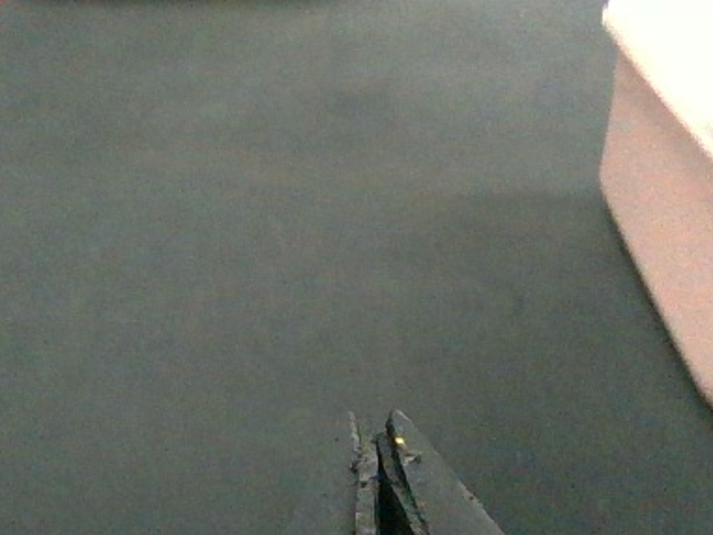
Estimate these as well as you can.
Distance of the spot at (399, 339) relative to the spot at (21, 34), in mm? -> Close to 749mm.
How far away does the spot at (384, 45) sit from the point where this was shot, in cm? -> Maybe 93.4cm.
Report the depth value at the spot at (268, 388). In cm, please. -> Roughly 41.2cm from the viewpoint.
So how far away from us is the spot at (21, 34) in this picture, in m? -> The camera is 0.939m from the spot at (21, 34).
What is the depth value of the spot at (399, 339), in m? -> It's 0.451m away.
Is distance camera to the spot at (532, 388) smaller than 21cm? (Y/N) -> N
